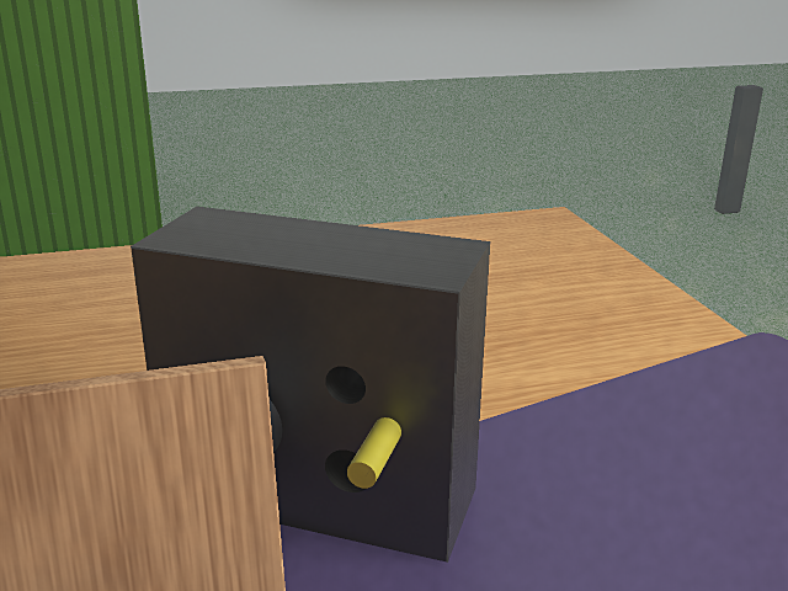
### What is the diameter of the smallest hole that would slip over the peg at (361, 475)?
10 millimetres.

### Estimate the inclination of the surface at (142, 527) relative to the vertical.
11°.

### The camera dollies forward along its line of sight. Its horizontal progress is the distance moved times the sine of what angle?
65°.

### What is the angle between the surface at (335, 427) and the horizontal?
90°.

